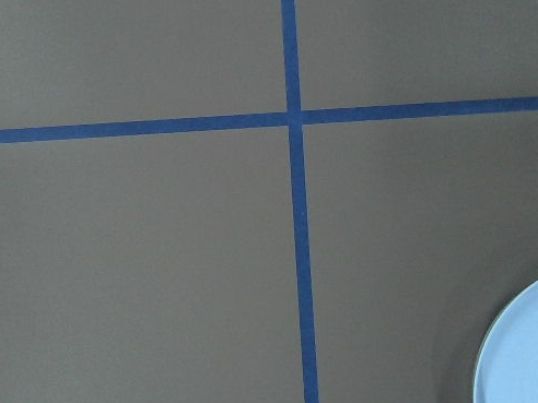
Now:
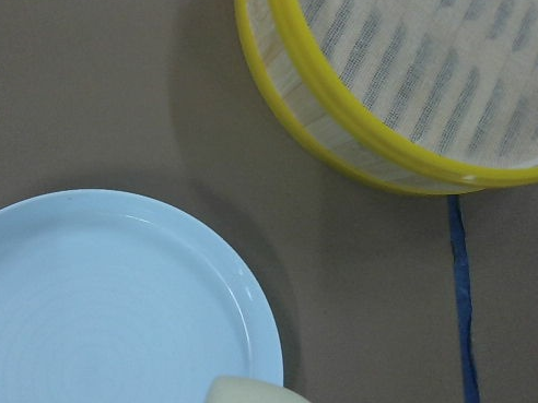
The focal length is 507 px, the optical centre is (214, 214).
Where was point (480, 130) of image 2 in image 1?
out of view
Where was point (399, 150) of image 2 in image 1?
out of view
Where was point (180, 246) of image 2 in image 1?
out of view
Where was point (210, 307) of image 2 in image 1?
out of view
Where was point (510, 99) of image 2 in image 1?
out of view
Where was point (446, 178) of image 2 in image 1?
out of view
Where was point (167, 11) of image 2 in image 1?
out of view
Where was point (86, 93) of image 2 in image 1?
out of view
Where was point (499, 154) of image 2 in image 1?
out of view
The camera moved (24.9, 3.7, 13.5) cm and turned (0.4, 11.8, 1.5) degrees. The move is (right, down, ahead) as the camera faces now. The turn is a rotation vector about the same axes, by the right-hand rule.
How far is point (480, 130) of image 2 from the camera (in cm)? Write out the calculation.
Match in image 1: out of view, so can't triangulate
Depth: about 26.9 cm
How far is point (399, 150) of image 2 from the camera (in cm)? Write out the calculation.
Match in image 1: out of view, so can't triangulate
Depth: about 22.1 cm
